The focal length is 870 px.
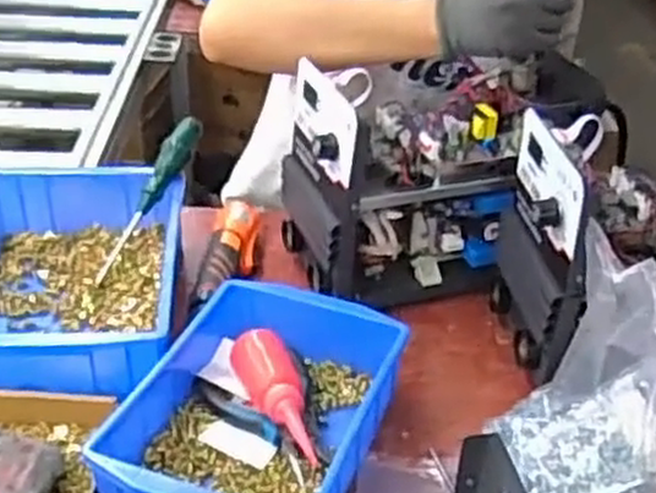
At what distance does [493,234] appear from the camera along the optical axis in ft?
2.935

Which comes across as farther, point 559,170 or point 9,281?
point 9,281

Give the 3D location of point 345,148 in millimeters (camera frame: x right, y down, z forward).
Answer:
(16, -88, 789)

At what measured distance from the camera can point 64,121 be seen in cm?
145.2

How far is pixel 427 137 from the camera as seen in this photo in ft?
2.777

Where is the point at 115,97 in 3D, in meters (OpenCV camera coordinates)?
(-0.347, -0.244, 1.456)

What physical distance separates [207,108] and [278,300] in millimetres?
1586

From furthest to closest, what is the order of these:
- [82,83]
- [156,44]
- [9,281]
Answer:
[82,83] → [156,44] → [9,281]

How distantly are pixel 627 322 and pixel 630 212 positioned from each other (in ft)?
0.430

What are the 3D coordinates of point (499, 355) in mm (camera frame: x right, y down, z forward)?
(169, 107, 851)

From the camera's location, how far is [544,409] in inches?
27.47

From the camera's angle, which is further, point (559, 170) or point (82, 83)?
point (82, 83)

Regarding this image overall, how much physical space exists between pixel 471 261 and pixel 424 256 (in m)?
0.051

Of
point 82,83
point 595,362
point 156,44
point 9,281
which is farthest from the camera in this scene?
point 82,83

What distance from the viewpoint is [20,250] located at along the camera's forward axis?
945mm

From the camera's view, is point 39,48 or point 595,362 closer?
point 595,362

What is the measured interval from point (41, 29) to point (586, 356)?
5.562ft

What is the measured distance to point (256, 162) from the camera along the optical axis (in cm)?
129.3

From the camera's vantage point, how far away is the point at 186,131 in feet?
3.111

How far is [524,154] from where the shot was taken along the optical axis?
2.655ft

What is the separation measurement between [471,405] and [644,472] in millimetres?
181

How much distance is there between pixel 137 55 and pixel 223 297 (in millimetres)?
951

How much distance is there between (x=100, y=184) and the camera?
959 mm
